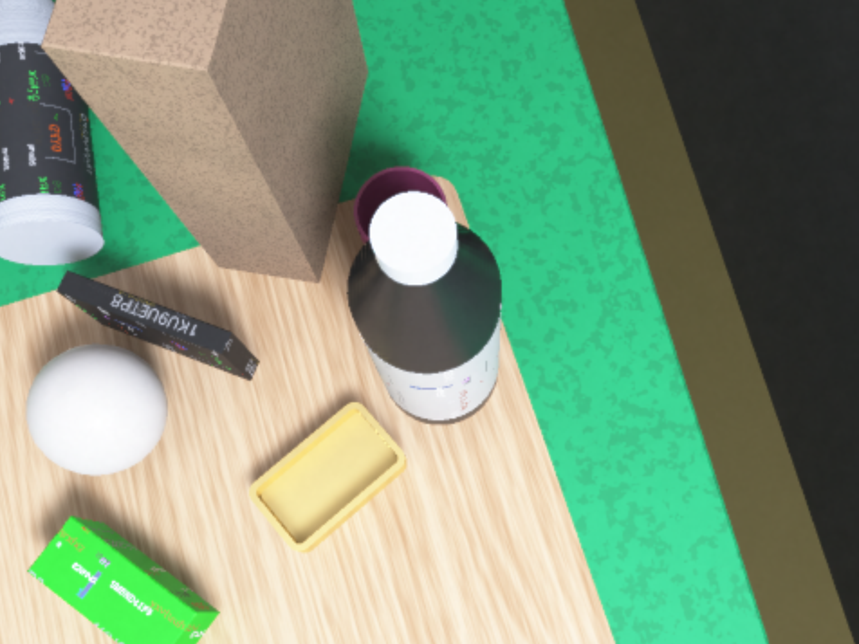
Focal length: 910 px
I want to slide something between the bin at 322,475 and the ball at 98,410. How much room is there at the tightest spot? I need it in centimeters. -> 5.3
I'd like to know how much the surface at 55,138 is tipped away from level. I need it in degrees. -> 41
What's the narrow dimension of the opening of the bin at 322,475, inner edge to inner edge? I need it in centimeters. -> 3.7
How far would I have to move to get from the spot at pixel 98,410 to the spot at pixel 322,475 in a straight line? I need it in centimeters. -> 11.6
